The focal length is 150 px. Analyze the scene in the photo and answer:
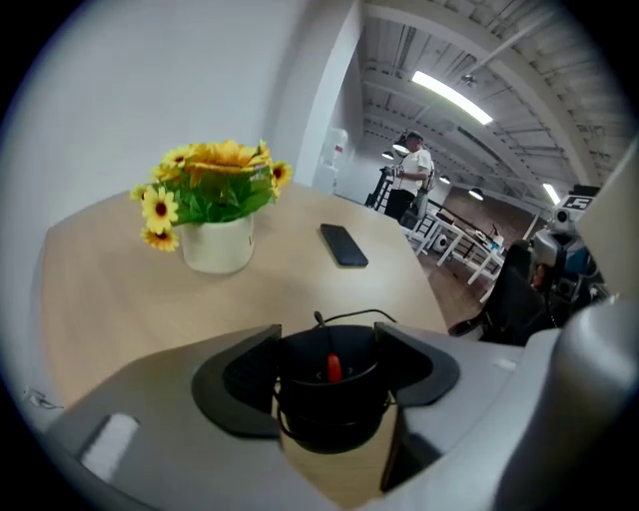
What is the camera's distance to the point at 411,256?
0.430 m

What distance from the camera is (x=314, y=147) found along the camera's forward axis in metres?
1.142

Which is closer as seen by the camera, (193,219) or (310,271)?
(193,219)

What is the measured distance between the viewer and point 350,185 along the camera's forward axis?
4474mm

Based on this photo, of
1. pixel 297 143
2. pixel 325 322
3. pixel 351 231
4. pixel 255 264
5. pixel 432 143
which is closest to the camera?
pixel 325 322

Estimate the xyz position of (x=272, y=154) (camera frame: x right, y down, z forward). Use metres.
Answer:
(-0.378, -0.762, 1.004)

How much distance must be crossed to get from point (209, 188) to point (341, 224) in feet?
1.236

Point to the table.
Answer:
(119, 289)

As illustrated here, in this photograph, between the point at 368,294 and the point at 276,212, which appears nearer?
the point at 368,294

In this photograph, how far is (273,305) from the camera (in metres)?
0.180

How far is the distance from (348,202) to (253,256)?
62.5cm

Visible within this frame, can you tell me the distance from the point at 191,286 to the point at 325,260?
0.222 metres

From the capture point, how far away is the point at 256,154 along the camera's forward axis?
16.0 centimetres

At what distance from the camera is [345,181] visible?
173.76 inches

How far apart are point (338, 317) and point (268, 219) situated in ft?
0.926

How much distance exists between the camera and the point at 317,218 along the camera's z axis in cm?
44.4

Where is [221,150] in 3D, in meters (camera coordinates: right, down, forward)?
(-0.118, -0.122, 0.138)

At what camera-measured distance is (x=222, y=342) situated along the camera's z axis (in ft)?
0.221
